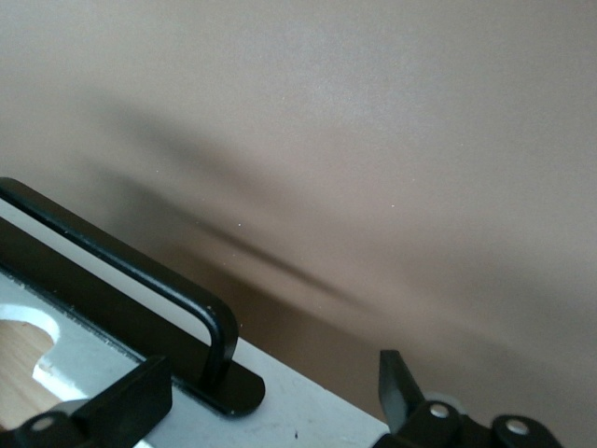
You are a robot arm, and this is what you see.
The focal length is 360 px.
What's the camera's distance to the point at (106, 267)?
18.0 cm

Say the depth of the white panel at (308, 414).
15.8 cm

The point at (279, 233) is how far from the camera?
29.8 cm

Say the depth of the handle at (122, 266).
14.9 cm

